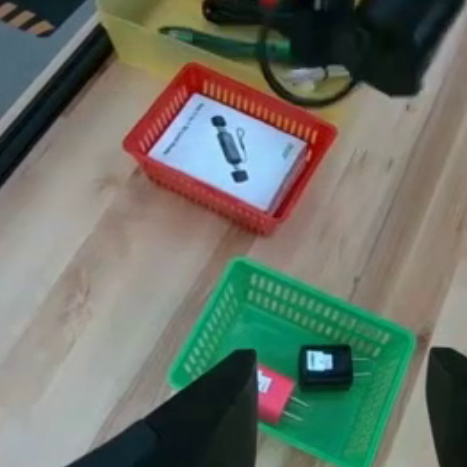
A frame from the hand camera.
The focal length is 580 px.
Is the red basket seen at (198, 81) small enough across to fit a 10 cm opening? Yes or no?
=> no
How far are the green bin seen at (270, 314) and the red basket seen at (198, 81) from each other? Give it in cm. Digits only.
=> 22.7
